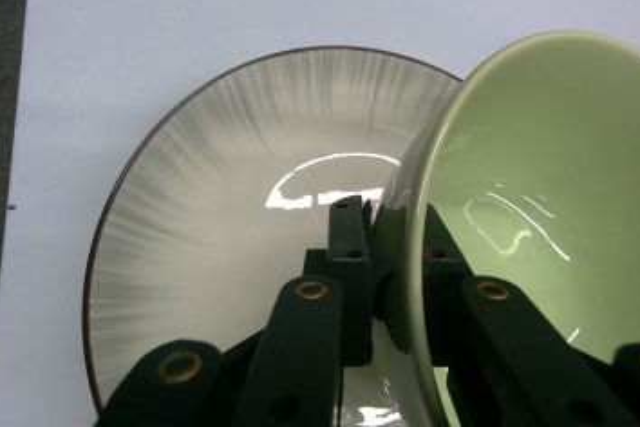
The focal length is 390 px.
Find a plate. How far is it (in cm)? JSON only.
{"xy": [288, 138], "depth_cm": 16.3}
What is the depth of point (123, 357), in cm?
11.8
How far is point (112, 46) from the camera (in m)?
0.166
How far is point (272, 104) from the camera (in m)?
0.156
